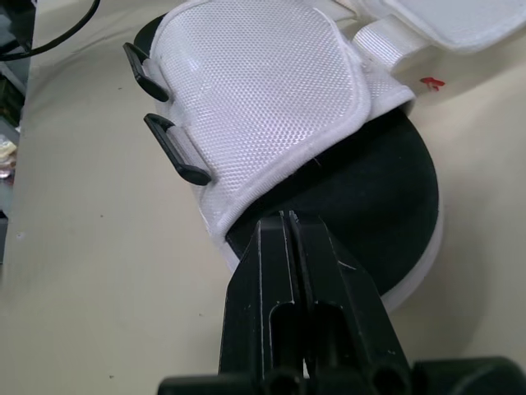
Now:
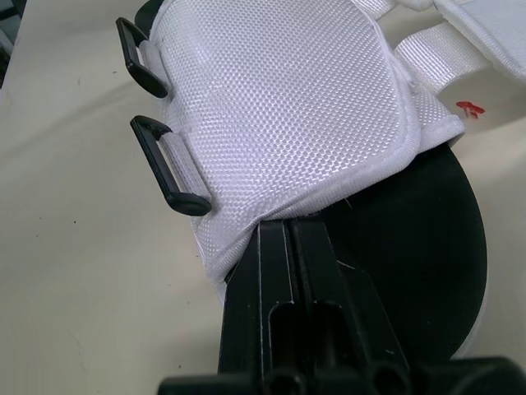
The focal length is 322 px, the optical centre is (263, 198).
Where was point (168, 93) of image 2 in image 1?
[169, 97]
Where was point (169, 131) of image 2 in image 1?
[173, 125]
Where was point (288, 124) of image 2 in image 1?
[264, 108]
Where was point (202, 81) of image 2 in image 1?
[195, 84]
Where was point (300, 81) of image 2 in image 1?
[271, 75]
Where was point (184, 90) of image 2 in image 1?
[182, 93]
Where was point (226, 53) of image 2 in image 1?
[212, 61]
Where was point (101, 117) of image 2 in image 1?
[112, 127]
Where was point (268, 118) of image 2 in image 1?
[248, 105]
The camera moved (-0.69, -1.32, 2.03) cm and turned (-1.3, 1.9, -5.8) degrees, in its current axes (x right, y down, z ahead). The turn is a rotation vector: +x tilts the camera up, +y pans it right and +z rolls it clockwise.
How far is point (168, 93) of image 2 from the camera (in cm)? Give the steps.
In image 1: (169, 97)
Lens distortion: small
Corrected for the turn = (169, 97) rotated by (1.3, -1.9, 5.8) degrees = (168, 78)
Shift in y = 78 - 93 = -15 px
Pixels from centre = 78 - 198 = -120 px
Depth = (focal length * move down - pixels from centre * move ahead) / shift = (322 * (-1.32) - (-120) * 2.03) / (-15) = (-425.04 - (-243.6)) / (-15) = -181.44 / (-15) = 12.1 cm
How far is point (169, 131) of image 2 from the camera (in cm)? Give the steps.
In image 1: (173, 125)
Lens distortion: small
Corrected for the turn = (173, 125) rotated by (1.3, -1.9, 5.8) degrees = (169, 107)
Shift in y = 107 - 131 = -24 px
Pixels from centre = 107 - 198 = -91 px
Depth = (focal length * move down - pixels from centre * move ahead) / shift = (322 * (-1.32) - (-91) * 2.03) / (-24) = (-425.04 - (-184.73)) / (-24) = -240.31 / (-24) = 10.0 cm
